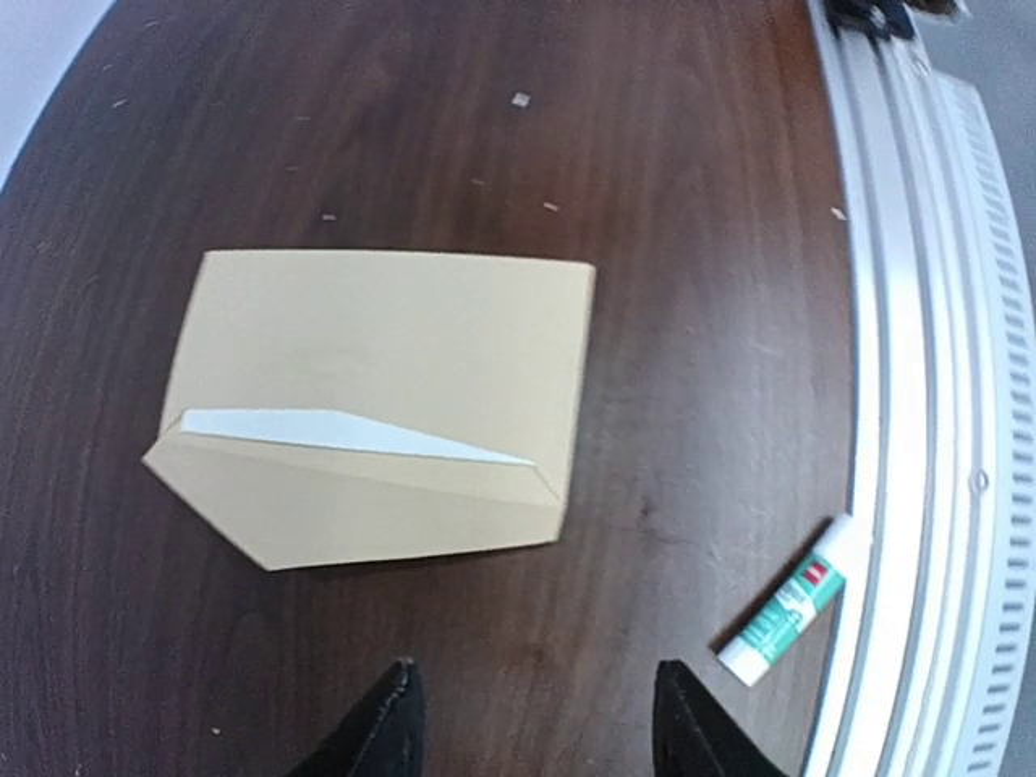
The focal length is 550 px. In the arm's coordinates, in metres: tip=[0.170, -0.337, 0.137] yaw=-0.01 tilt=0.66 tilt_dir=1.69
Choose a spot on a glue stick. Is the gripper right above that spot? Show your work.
Glue stick: pixel (815, 583)
Where the gripper would land: (568, 601)
Offset right in the image ≈ 0.103 m
Offset up in the image ≈ 0.004 m
Image right, in the arm's axes = (cos(yaw), sin(yaw)) = (cos(-0.01), sin(-0.01)) = (1.000, -0.010)
Image up, in the arm's axes = (-sin(yaw), cos(yaw)) = (0.010, 1.000)
Move = offset right · image right + offset up · image up = 0.103 · (1.000, -0.010) + 0.004 · (0.010, 1.000) = (0.103, 0.003) m
Goal = tip + move = (0.170, -0.337) + (0.103, 0.003) = (0.273, -0.334) m
Length of the move = √(0.103² + 0.003²) = 0.103 m
Lined up (within 0.02 m)? 0.103 ≥ 0.02, so no
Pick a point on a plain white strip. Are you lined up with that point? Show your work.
Plain white strip: pixel (335, 429)
Where the gripper would land: (568, 601)
Offset right in the image ≈ -0.107 m
Offset up in the image ≈ 0.073 m
Image right, in the arm's axes = (cos(yaw), sin(yaw)) = (cos(-0.01), sin(-0.01)) = (1.000, -0.010)
Image up, in the arm's axes = (-sin(yaw), cos(yaw)) = (0.010, 1.000)
Move = offset right · image right + offset up · image up = -0.107 · (1.000, -0.010) + 0.073 · (0.010, 1.000) = (-0.106, 0.074) m
Goal = tip + move = (0.170, -0.337) + (-0.106, 0.074) = (0.064, -0.263) m
Length of the move = √((-0.106)² + 0.074²) = 0.129 m
Lined up (within 0.02 m)? 0.129 ≥ 0.02, so no
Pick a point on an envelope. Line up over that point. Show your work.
Envelope: pixel (373, 405)
Where the gripper would land: (568, 601)
Offset right in the image ≈ -0.089 m
Offset up in the image ≈ 0.084 m
Image right, in the arm's axes = (cos(yaw), sin(yaw)) = (cos(-0.01), sin(-0.01)) = (1.000, -0.010)
Image up, in the arm's axes = (-sin(yaw), cos(yaw)) = (0.010, 1.000)
Move = offset right · image right + offset up · image up = -0.089 · (1.000, -0.010) + 0.084 · (0.010, 1.000) = (-0.088, 0.085) m
Goal = tip + move = (0.170, -0.337) + (-0.088, 0.085) = (0.082, -0.252) m
Length of the move = √((-0.088)² + 0.085²) = 0.122 m
Lined up already (within 0.02 m)? 0.122 ≥ 0.02, so no
